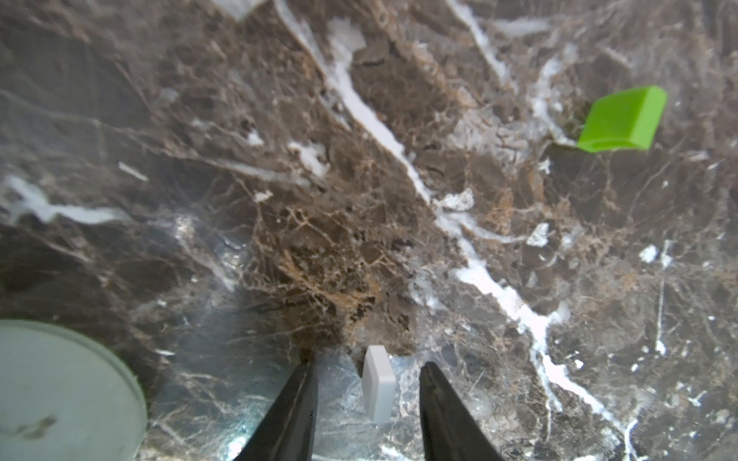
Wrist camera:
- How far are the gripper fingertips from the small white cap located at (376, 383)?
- 1.2 centimeters from the fingertips.
